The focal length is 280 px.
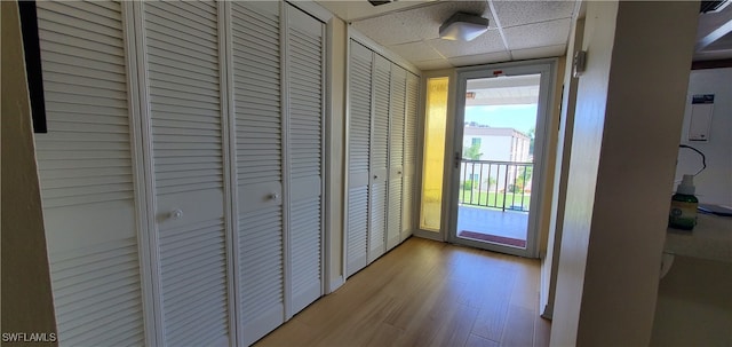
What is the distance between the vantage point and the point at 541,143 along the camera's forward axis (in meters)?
2.92

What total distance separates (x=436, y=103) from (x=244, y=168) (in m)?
2.59

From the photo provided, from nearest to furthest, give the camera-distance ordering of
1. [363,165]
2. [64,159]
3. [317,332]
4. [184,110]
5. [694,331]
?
[694,331] < [64,159] < [184,110] < [317,332] < [363,165]

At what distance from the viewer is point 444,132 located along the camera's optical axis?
3412mm

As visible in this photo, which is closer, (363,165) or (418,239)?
(363,165)

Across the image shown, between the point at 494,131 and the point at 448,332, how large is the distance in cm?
360

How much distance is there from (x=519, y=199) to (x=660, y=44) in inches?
185

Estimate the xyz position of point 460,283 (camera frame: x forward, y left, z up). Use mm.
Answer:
(2469, -822, -956)

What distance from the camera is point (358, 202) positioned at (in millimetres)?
2607

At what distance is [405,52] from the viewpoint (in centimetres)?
277

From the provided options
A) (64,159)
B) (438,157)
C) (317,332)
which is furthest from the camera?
(438,157)

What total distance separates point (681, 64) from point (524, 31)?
1898 millimetres

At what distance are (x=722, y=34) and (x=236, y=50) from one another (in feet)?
6.13

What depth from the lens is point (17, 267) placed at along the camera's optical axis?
18.2 inches

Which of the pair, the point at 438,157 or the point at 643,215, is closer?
the point at 643,215

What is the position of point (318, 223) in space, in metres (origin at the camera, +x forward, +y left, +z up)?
(2.12, 0.35, -0.38)

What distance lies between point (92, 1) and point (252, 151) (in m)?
0.83

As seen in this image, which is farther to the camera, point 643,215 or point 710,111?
point 710,111

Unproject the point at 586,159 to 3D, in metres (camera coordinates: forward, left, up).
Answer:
(0.86, -0.67, 0.04)

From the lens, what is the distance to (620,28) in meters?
0.63

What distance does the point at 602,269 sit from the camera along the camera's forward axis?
2.24 feet

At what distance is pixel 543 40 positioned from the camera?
7.75 feet

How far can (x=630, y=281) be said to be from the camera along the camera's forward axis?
0.66 m
